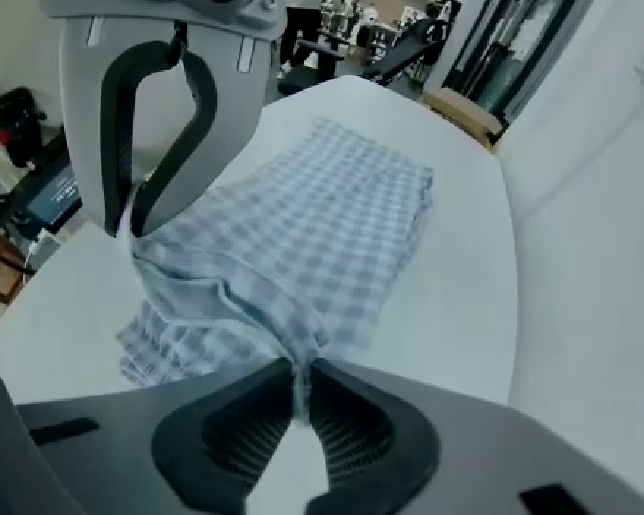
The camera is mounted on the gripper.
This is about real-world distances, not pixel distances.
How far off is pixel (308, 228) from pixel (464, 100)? 0.958 m
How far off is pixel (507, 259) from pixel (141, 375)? 0.530 m
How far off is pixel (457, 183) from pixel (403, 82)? 4.009 m
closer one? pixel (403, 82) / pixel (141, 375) pixel (141, 375)
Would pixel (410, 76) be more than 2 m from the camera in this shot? yes
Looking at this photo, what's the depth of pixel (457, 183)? 0.415 m
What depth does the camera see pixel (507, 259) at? 0.338 m
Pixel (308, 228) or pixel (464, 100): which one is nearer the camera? pixel (308, 228)
